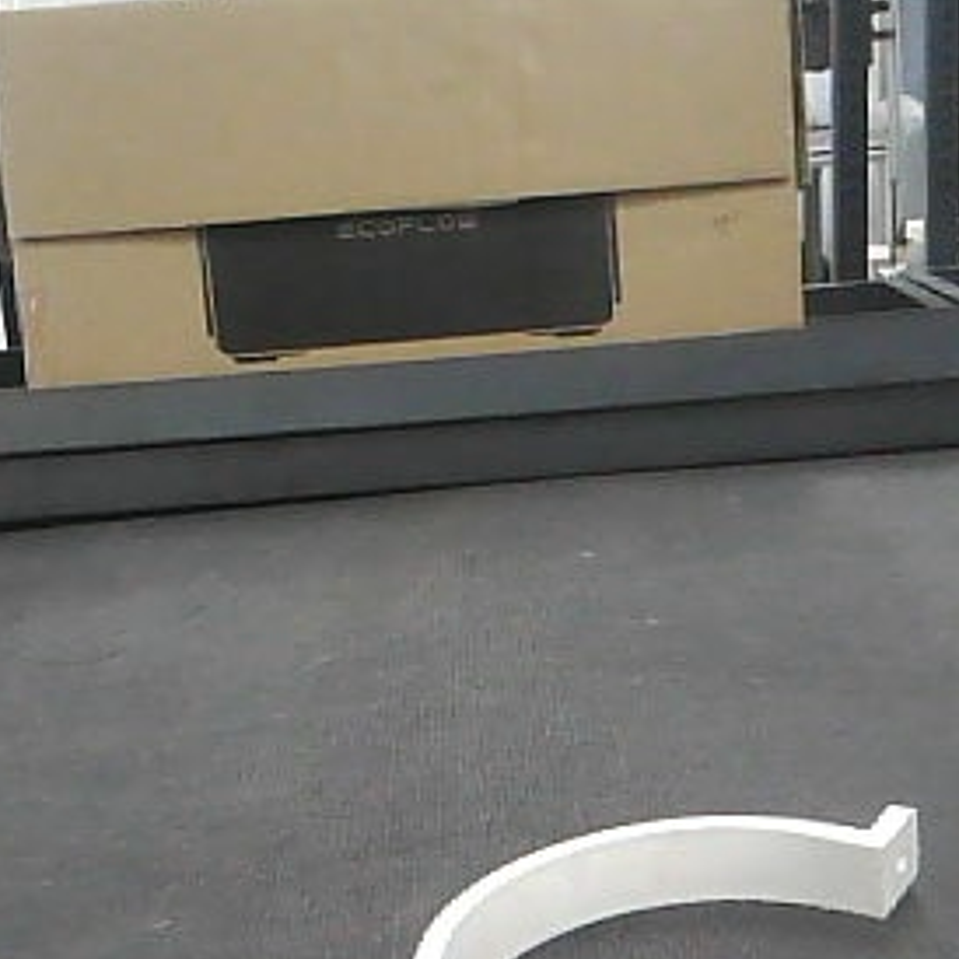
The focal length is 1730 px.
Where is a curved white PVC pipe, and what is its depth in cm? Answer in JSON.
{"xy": [677, 862], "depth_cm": 50.4}
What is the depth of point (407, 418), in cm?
102.2
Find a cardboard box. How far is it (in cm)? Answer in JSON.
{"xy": [519, 155], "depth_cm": 100.5}
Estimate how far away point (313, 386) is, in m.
1.018
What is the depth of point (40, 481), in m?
1.045
